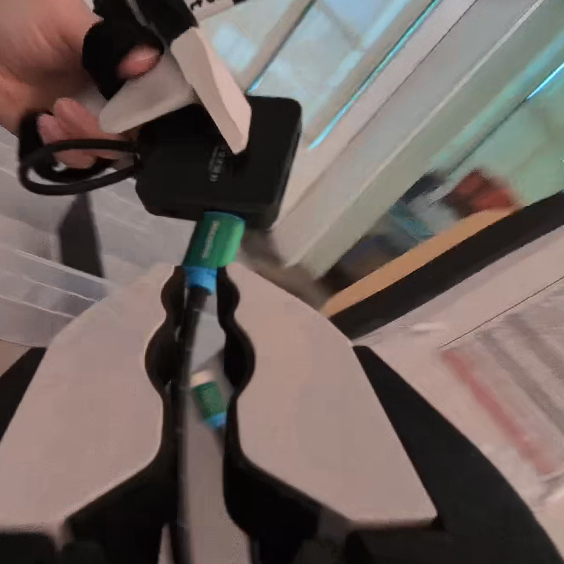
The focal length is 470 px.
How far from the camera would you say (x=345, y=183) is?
361.7cm

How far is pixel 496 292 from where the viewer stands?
0.457m

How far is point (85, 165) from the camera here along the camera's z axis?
0.850ft

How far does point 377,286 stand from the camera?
511 mm

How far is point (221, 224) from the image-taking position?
0.166 m

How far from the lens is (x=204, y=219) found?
0.182 meters

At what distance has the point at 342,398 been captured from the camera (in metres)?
0.086

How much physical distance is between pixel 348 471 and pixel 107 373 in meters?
0.046

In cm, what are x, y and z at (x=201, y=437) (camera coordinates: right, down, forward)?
(-8.5, 15.4, 44.8)

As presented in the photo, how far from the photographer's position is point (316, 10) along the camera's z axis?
9.992 ft

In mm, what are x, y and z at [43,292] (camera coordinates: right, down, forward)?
(-187, 9, 335)

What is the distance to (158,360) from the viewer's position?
0.093 m

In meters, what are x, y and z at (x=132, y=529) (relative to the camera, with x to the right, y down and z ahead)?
(-0.023, 0.038, 0.067)
